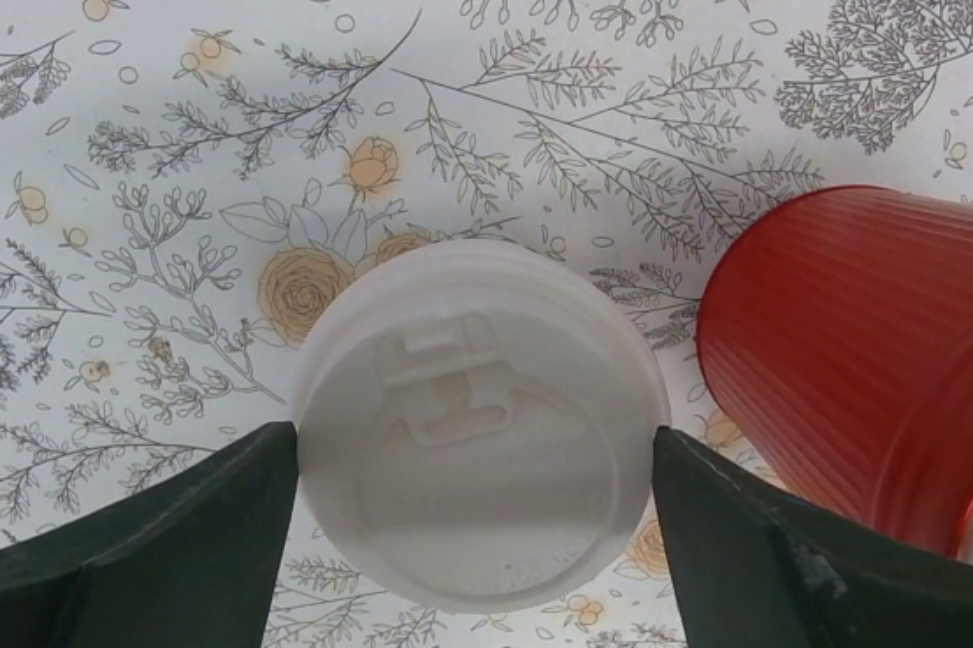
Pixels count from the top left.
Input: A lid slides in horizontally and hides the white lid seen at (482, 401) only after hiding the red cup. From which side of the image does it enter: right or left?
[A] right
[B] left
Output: A
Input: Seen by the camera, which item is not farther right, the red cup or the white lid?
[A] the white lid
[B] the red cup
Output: A
